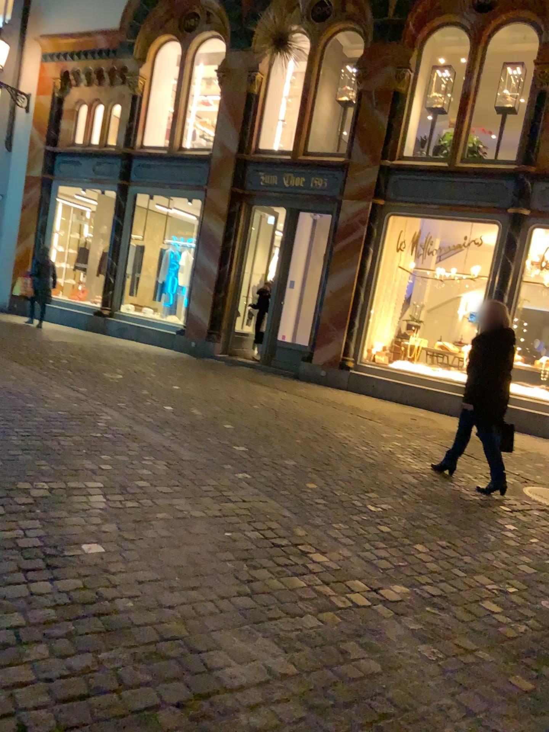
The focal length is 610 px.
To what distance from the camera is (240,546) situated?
3156 mm

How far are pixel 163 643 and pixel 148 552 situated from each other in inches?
29.3

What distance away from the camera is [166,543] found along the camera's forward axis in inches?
118

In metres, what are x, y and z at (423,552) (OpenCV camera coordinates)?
(0.87, 1.13, 3.55)

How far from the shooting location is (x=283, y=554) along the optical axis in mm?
3150

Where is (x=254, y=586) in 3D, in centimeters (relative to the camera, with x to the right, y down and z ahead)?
(-9, 102, 273)

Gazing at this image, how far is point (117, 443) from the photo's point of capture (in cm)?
454

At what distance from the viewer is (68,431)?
14.8ft

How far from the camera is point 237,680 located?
204 centimetres

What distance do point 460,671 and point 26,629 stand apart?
163 centimetres

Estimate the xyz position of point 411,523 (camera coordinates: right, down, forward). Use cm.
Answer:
(91, 109, 399)

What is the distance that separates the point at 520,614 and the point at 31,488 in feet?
8.59

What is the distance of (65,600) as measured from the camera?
2307mm

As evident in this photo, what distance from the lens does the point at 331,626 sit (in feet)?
8.23

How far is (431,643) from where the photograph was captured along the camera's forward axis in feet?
8.32
